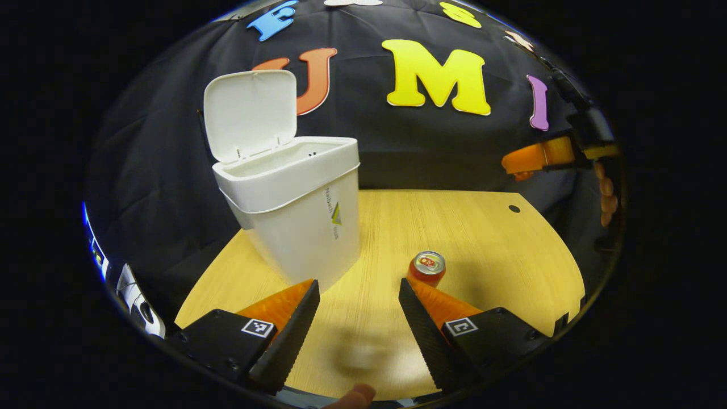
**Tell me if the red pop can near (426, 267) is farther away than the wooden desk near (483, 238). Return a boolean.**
False

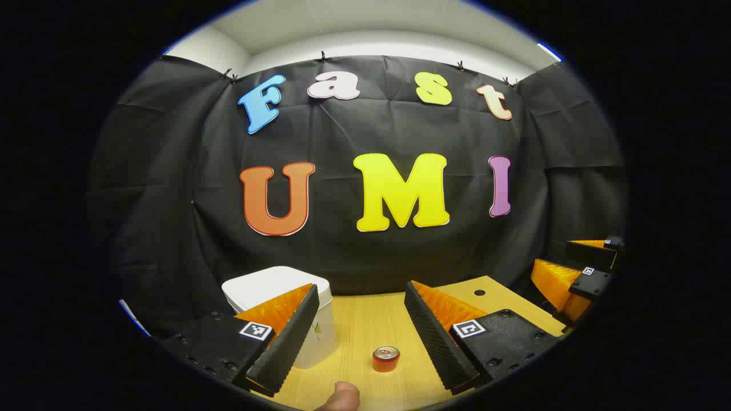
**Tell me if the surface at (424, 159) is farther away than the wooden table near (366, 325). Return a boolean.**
True

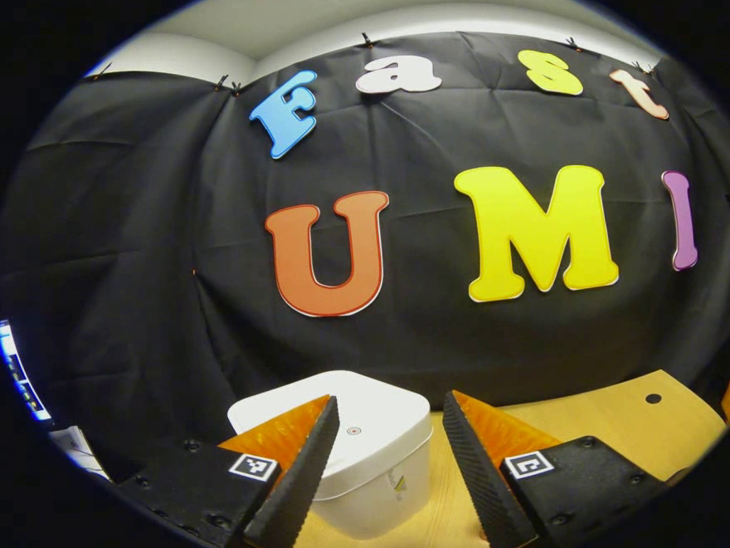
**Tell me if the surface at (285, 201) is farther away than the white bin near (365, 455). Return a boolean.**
True

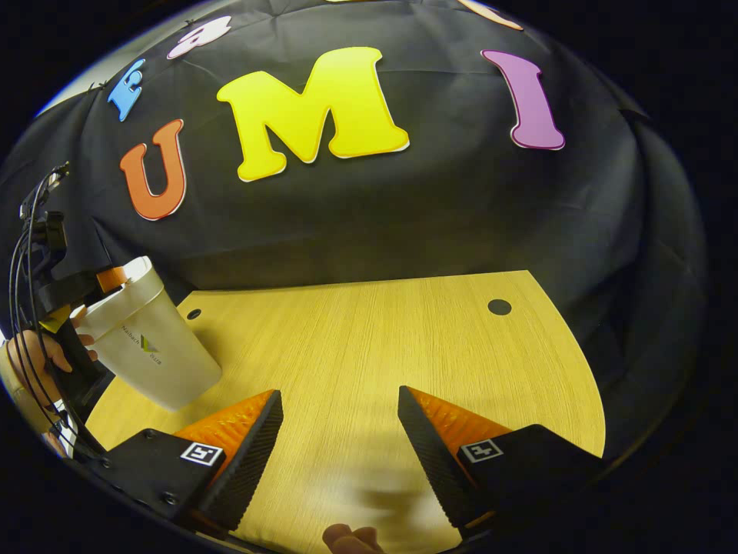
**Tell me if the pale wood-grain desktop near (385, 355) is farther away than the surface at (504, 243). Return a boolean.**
False

